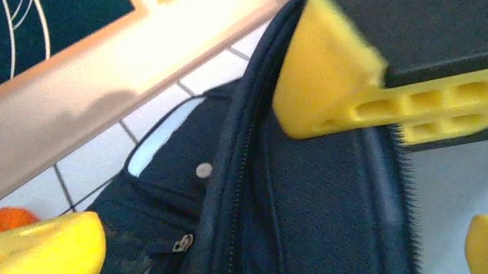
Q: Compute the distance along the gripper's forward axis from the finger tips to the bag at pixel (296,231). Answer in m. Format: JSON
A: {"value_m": 0.007}
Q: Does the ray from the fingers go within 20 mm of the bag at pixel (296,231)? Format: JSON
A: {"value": true}
